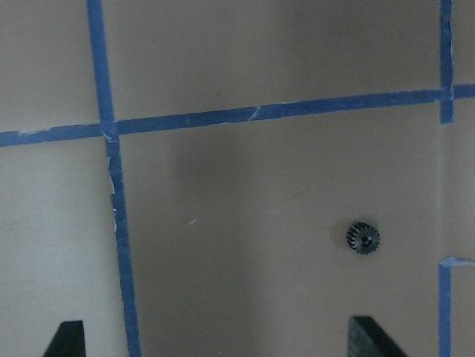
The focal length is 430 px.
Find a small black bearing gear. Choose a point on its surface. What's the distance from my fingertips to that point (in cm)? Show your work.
Where the fingertips would meet: at (213, 328), depth ≈ 16.0 cm
Small black bearing gear: at (361, 236), depth ≈ 31.6 cm
Forward = object depth - fingertip depth = 31.6 - 16.0 = 15.6 cm
Right of the fingertips ≈ 12.1 cm
Down from the fingertips ≈ -1.1 cm
Distance = √(forward² + right² + down²) = √(15.6² + 12.1² + (-1.1)²) = 19.8 cm
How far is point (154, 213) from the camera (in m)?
0.314
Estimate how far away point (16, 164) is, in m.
0.306
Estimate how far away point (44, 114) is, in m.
0.302
